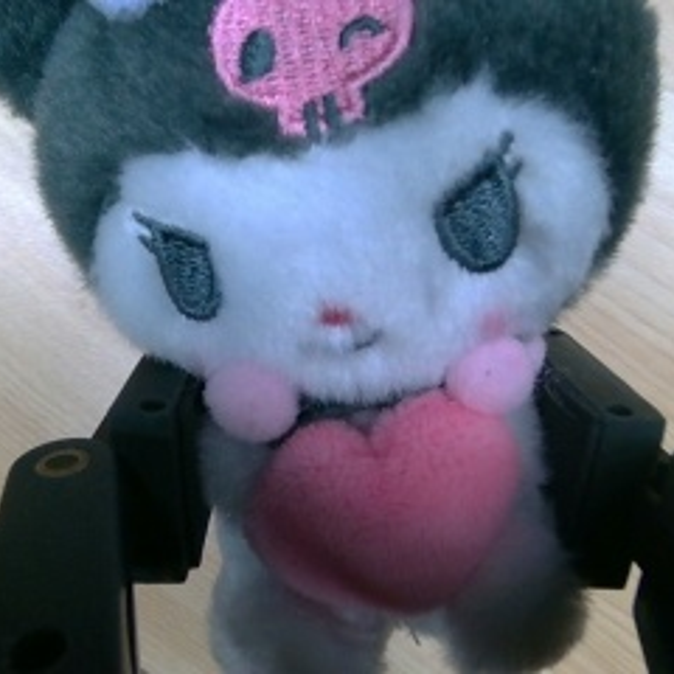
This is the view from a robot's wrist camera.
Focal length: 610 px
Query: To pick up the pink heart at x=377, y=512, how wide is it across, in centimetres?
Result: Approx. 2.5 centimetres.
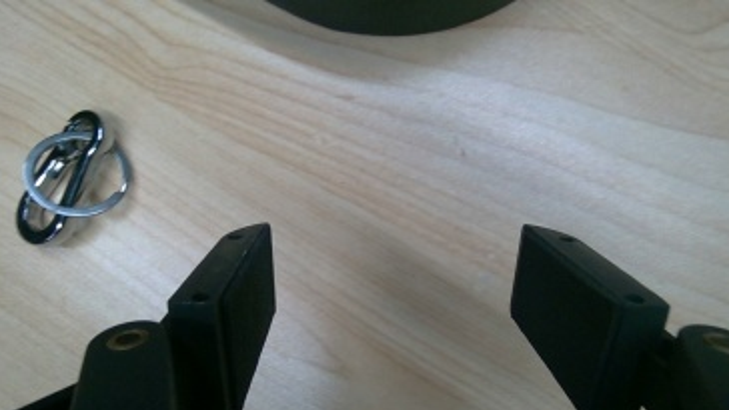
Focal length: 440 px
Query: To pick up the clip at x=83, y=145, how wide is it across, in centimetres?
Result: Approx. 2.7 centimetres.
